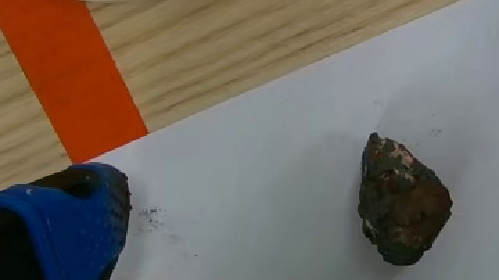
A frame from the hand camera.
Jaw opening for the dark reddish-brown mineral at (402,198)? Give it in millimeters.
20 mm
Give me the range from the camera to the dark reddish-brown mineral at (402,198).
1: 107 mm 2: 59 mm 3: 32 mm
1
